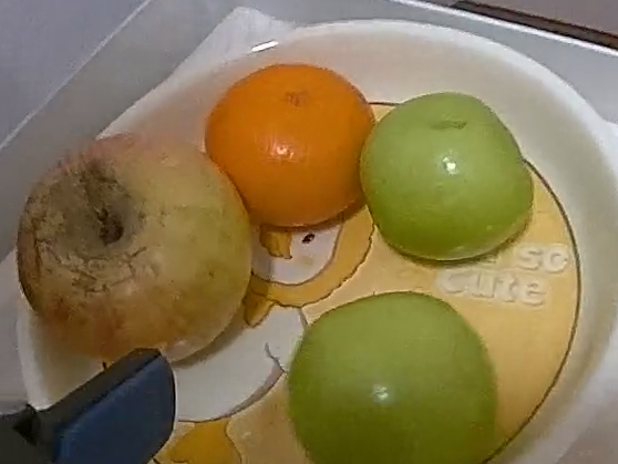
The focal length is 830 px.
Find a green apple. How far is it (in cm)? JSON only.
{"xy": [387, 380], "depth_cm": 19.4}
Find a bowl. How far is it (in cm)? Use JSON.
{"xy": [572, 300], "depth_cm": 25.4}
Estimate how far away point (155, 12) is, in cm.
34.5
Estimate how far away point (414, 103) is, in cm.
25.3
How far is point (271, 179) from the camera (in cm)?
26.1
